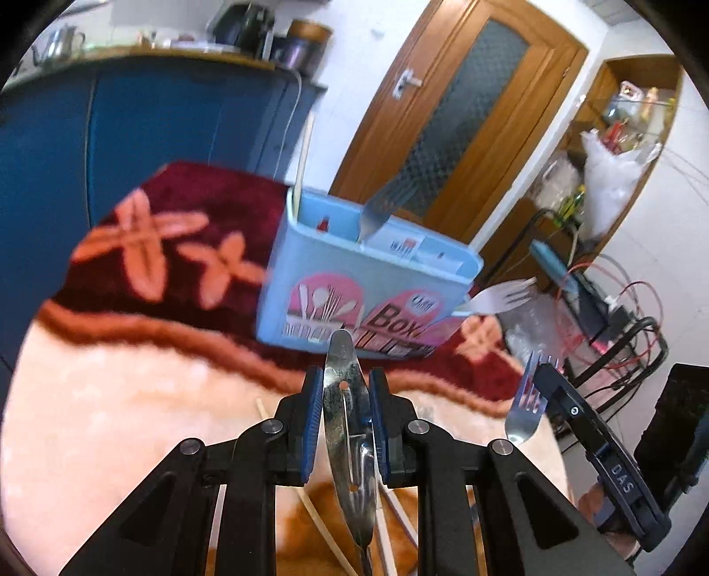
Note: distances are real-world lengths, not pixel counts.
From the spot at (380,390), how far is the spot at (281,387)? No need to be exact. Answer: 11 centimeters
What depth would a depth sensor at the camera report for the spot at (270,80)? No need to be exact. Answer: 73 centimeters
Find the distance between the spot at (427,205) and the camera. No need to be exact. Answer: 139 centimeters
